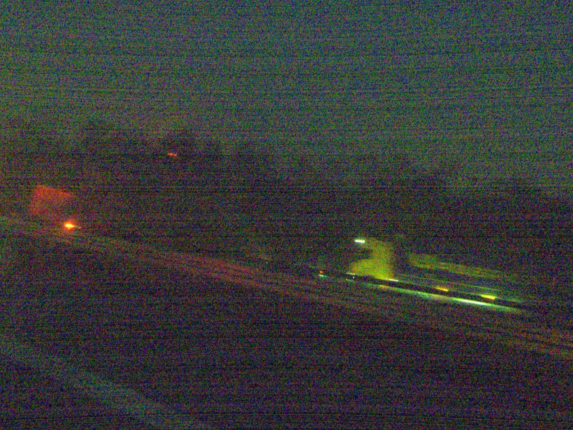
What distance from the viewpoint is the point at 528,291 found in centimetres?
2898

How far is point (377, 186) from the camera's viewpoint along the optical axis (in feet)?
151

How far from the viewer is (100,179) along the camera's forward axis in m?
54.8

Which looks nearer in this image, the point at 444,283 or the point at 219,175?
the point at 444,283

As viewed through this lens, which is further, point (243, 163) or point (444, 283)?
point (243, 163)

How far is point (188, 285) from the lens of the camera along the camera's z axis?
8.30 meters

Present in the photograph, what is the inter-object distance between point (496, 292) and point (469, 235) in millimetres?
3877

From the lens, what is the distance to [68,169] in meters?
52.2

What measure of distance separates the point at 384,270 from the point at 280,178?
67.0 feet

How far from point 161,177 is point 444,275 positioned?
34.7 meters

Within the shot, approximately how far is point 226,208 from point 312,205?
8976 millimetres

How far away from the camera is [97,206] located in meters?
49.1

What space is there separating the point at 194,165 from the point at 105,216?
38.6 feet

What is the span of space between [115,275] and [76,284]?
34.0 inches

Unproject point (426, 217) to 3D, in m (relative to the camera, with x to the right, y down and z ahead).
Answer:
(9.35, 0.16, 30.18)

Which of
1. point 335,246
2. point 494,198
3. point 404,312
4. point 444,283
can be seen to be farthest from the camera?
point 335,246

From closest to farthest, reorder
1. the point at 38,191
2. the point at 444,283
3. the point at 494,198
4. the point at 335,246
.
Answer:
the point at 444,283 < the point at 494,198 < the point at 335,246 < the point at 38,191

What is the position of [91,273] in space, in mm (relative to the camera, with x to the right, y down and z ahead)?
(-3729, 1081, 8306)

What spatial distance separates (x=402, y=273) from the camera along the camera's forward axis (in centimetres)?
3014

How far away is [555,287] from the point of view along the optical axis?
28.6m

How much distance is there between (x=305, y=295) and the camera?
6.38 m

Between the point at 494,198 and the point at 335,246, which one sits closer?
the point at 494,198

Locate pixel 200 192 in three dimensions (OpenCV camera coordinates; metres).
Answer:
(-9.55, -2.46, 48.70)
